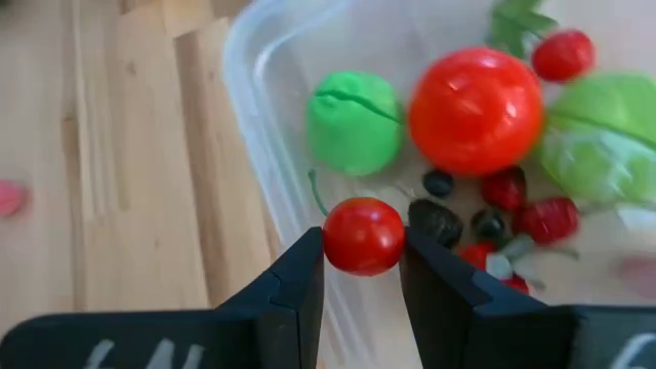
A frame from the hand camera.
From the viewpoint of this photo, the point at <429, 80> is 15 cm away.
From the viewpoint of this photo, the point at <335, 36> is 21 cm away.
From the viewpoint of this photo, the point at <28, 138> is 25 cm away.
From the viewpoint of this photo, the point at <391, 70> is 19 cm away.
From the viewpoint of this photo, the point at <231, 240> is 20 cm away.
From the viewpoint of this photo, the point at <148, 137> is 23 cm away.
